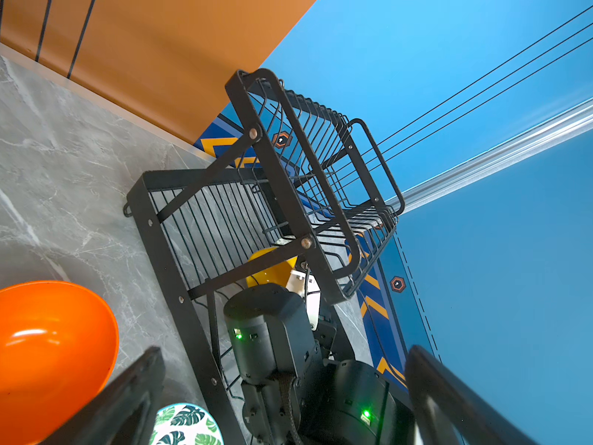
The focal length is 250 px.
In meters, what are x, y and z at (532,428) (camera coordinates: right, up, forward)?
(0.480, -0.392, 0.530)

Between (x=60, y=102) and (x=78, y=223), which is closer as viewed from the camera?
(x=78, y=223)

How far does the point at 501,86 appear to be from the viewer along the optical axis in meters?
0.507

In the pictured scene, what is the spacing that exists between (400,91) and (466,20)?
12.5 centimetres

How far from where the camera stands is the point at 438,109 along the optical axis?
532 mm

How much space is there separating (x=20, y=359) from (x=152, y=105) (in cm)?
37.0

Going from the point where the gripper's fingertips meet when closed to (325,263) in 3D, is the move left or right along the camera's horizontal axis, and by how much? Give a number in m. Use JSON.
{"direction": "right", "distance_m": 0.026}

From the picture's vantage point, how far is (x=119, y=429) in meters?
0.067

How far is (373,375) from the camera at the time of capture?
0.222 meters

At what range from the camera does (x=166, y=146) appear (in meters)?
0.426

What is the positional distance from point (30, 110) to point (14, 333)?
0.812 ft

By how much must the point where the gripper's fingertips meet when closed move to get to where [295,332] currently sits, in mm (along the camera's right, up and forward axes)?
(2, -36, 110)

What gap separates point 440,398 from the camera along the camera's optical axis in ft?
0.267

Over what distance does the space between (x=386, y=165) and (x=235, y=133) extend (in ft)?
0.970

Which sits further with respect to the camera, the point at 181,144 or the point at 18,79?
the point at 181,144

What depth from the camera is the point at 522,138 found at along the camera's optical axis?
0.632 meters

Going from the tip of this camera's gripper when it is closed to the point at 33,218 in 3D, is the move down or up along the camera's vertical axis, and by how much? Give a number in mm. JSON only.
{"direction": "up", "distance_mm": 53}

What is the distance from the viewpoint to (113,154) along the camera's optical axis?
35.0cm

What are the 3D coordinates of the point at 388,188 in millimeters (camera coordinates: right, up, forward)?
(275, 97, 760)

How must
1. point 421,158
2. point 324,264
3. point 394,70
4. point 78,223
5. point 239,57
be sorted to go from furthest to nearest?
1. point 421,158
2. point 394,70
3. point 239,57
4. point 78,223
5. point 324,264

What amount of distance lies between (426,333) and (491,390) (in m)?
0.158

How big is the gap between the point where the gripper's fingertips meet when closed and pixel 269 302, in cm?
12.5

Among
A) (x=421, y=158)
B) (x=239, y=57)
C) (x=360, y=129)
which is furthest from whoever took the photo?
(x=421, y=158)

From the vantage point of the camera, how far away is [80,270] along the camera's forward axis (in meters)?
0.274

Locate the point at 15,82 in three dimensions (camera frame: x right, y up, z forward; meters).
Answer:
(-0.345, 0.160, 0.289)

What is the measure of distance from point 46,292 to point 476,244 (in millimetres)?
826

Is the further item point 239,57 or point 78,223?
point 239,57
